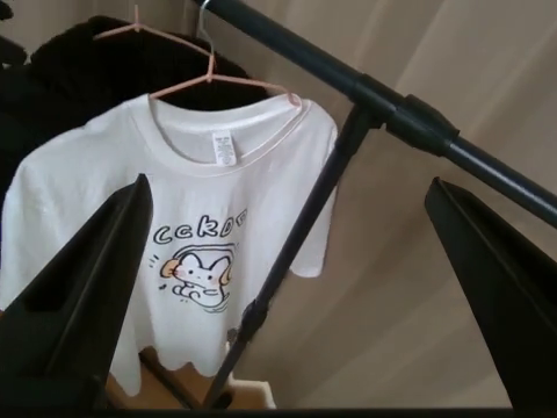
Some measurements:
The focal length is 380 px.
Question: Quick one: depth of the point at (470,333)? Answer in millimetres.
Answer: 676mm

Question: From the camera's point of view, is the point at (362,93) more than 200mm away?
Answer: yes

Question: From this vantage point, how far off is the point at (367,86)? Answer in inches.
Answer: 11.9in

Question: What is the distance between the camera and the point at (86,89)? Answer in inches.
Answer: 18.5in

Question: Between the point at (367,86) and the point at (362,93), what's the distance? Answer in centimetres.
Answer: 0.6cm

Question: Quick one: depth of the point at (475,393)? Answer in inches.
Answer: 28.9in

